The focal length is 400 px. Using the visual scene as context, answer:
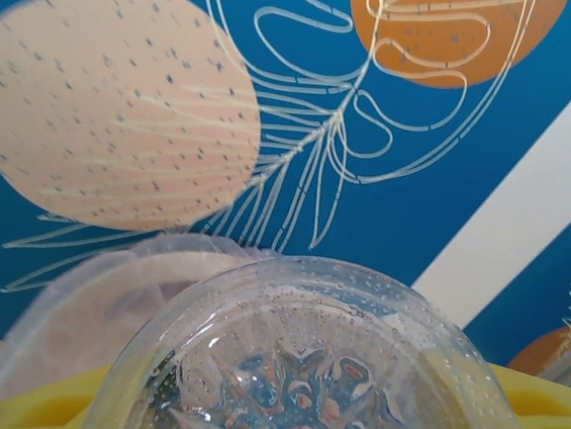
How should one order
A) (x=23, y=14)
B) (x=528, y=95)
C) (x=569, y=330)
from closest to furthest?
1. (x=23, y=14)
2. (x=528, y=95)
3. (x=569, y=330)

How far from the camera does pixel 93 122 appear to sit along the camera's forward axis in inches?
9.87

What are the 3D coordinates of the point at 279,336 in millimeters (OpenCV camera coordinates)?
(-1, 20, 66)

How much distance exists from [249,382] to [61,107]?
239 millimetres

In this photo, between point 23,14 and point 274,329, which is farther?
point 23,14

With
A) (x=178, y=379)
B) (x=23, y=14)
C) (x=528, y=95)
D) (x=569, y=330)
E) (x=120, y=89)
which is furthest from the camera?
(x=569, y=330)

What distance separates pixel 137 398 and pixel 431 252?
14.53 inches

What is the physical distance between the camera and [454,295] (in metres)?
0.441

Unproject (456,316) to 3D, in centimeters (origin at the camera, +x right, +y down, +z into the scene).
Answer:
(20.3, 12.1, 46.7)

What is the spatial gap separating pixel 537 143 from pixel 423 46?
0.151m

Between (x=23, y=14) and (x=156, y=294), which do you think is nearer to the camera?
(x=23, y=14)

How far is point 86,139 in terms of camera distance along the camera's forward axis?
25.6cm

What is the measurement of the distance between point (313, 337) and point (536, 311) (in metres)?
0.549

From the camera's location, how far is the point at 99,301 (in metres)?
0.227

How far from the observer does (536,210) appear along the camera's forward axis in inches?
15.30

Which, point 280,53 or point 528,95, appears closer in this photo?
point 280,53

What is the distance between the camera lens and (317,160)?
11.90 inches

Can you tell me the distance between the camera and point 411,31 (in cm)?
26.1

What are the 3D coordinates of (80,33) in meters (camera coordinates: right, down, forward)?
(-0.114, -0.100, 0.222)

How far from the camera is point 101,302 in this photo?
0.228 meters

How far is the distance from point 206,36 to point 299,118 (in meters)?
0.081

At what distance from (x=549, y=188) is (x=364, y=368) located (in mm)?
396

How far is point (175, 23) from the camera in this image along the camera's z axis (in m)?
0.229
